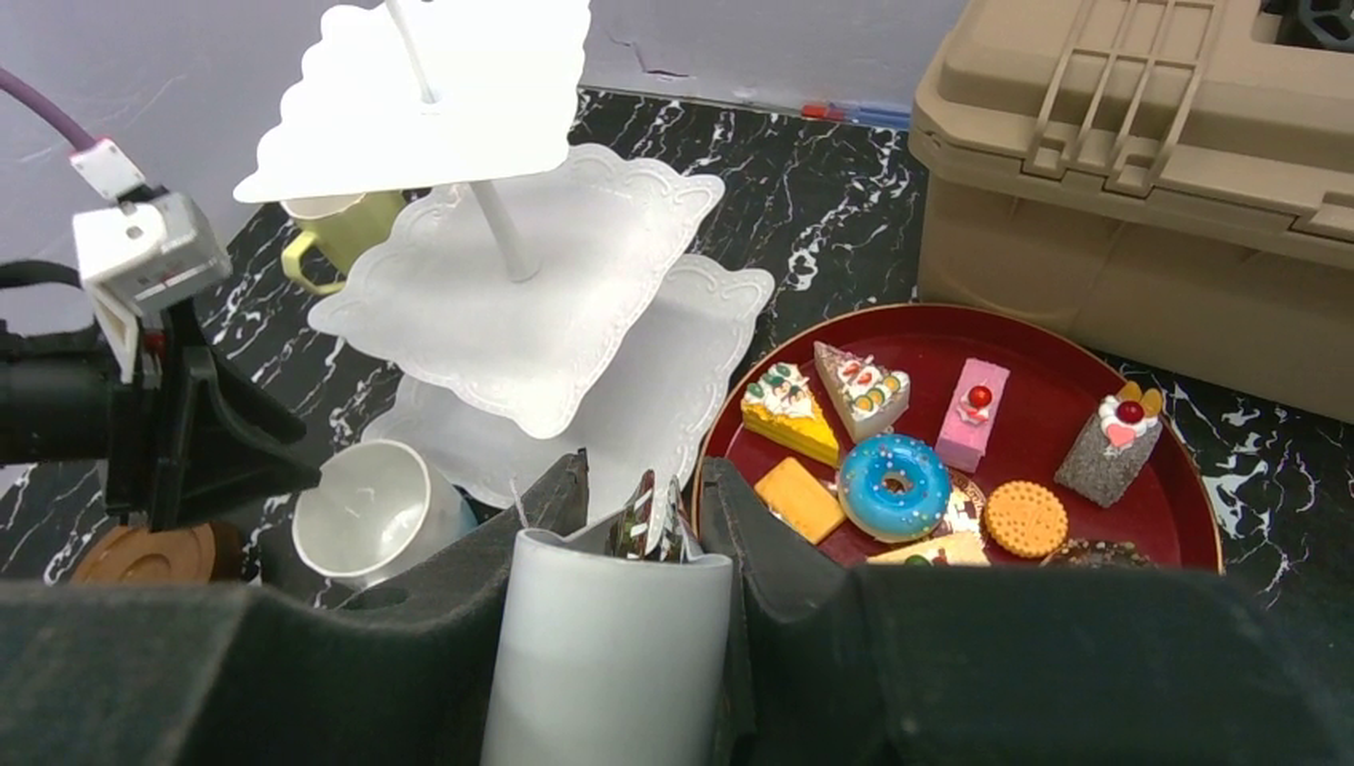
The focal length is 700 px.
1. Measured side to side, is the blue doughnut at (899, 517) larger than 40 mm? Return a boolean.
True
